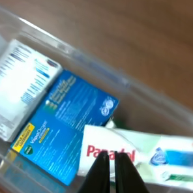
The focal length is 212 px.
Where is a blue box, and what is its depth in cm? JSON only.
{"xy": [64, 126], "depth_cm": 24.4}
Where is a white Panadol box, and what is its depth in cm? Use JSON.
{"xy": [161, 156], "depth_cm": 20.9}
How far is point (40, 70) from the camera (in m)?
0.26
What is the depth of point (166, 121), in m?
0.28
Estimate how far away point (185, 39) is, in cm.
32.1
